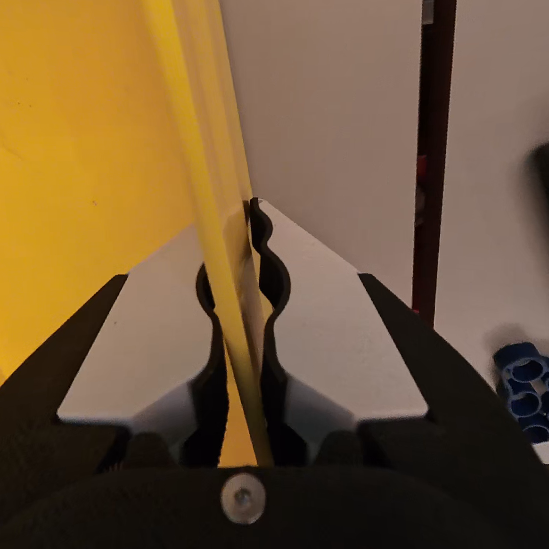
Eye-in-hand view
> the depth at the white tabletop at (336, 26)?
5.2in
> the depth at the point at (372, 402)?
2.8in
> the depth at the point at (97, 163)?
6.6in
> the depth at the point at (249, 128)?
6.1in
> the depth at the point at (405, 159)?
6.2in
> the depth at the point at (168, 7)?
2.3in
